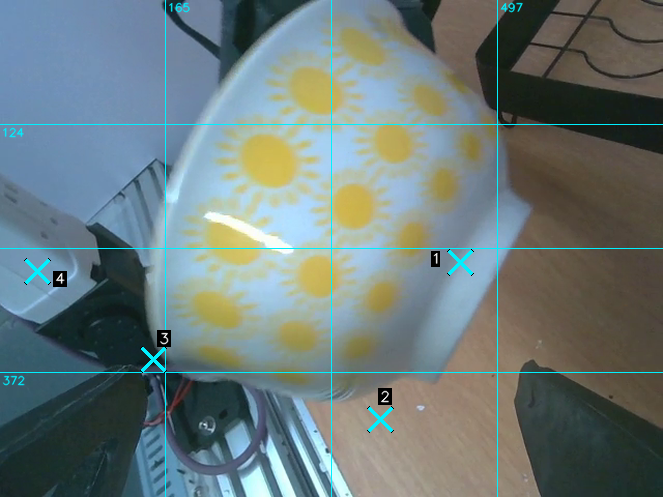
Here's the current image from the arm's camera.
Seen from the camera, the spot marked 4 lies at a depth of 25.3cm.
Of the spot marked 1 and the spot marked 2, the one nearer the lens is the spot marked 1.
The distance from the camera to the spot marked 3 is 33.9cm.
